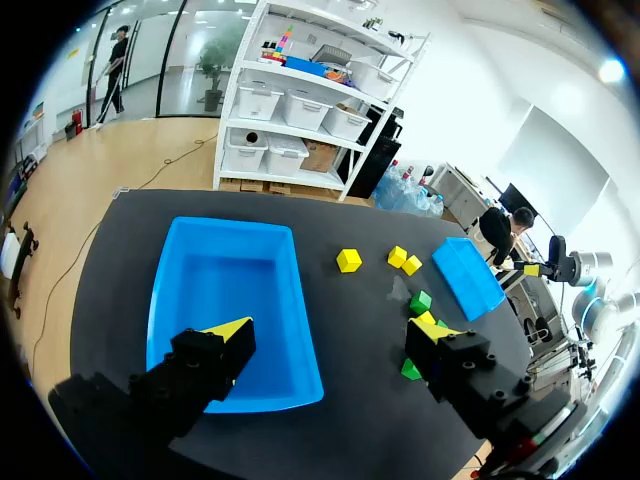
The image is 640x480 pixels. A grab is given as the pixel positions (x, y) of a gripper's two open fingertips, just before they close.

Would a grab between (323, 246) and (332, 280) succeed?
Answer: No

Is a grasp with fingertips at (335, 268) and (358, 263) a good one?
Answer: Yes

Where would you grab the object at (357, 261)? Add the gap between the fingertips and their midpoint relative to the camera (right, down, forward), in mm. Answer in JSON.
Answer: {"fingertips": [[330, 257], [363, 270]], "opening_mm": 67, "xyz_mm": [31, 36, 383]}

